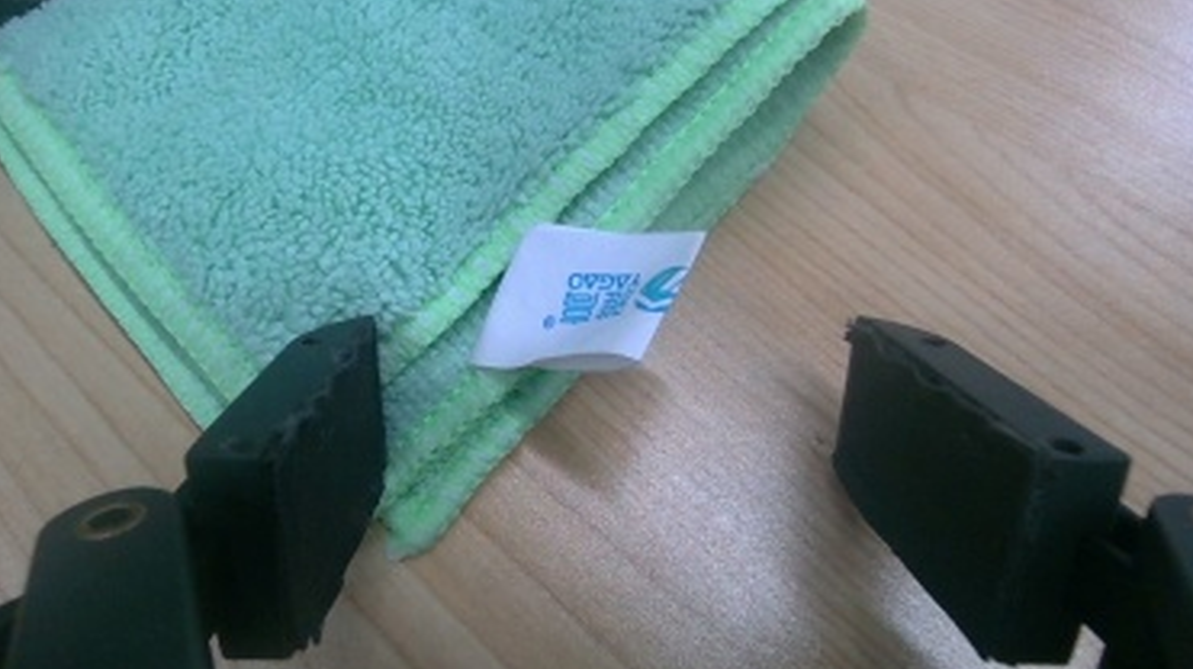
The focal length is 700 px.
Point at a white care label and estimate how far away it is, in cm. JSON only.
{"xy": [590, 291], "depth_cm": 8.2}
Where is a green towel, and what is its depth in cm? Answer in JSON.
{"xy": [294, 117], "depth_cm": 10.0}
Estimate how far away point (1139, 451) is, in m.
0.103
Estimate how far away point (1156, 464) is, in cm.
10.2
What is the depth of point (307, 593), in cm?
6.8
